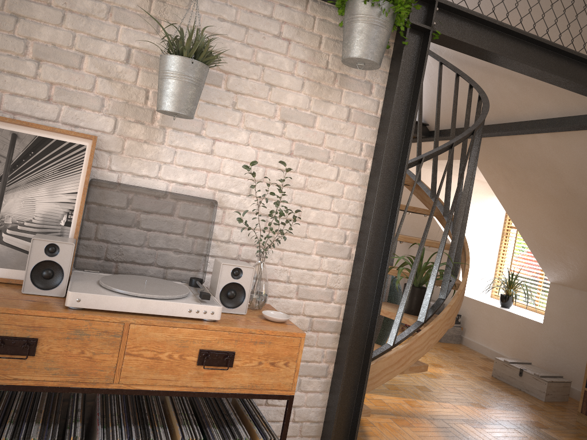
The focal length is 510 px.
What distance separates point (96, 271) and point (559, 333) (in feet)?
16.8

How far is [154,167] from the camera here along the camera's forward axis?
2.08 m

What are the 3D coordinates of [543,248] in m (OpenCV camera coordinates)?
(2.60, 0.52, 5.28)

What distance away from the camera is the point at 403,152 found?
2434 millimetres

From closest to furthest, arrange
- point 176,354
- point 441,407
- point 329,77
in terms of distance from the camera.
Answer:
point 176,354, point 329,77, point 441,407

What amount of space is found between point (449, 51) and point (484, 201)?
3.31m

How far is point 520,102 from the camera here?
4093 millimetres

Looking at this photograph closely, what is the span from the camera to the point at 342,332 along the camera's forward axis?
2.41 metres

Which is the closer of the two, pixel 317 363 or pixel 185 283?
pixel 185 283

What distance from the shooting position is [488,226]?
23.3 feet

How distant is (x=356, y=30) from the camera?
2112mm

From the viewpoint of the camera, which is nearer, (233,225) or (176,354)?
(176,354)

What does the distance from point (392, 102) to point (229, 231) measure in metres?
0.96

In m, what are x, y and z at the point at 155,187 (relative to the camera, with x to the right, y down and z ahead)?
(-0.57, -0.05, 2.08)

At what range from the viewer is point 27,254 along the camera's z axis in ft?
5.99

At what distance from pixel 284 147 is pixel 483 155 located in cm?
330

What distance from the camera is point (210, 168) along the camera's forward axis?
216 cm

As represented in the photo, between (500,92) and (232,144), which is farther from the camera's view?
(500,92)

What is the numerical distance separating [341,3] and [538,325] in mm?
4876

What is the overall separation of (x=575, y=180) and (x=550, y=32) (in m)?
1.39

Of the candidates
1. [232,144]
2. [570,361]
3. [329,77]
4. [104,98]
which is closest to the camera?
[104,98]

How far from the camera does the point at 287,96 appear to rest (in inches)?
89.2

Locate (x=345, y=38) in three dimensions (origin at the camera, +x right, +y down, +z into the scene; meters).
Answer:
(0.22, -0.68, 2.16)
